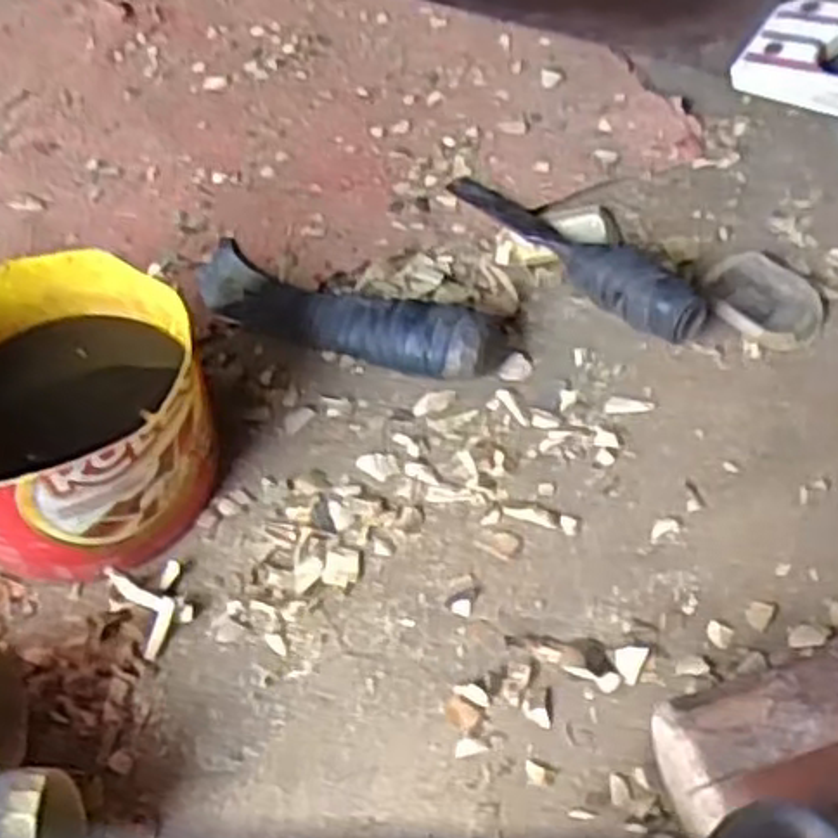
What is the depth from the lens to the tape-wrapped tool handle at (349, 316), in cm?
65.0
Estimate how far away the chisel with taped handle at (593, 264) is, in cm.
66.3
